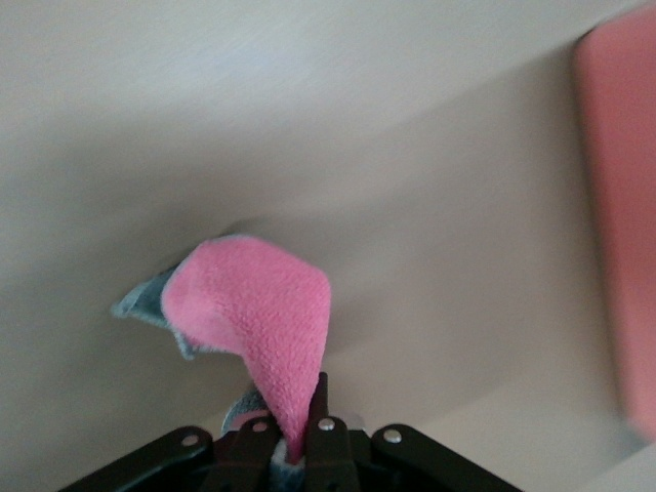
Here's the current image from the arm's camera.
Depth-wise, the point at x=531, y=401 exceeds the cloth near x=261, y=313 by 13.9cm.
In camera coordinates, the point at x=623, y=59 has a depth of 17.9cm.
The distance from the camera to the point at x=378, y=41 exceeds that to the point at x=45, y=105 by 2.5cm.
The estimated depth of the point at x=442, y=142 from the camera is 19.8cm.
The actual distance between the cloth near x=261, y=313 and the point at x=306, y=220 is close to 6.7cm.
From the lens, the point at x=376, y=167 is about 19.2cm away.
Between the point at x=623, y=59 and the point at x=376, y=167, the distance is 12.1cm.
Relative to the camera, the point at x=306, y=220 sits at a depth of 19.1cm.
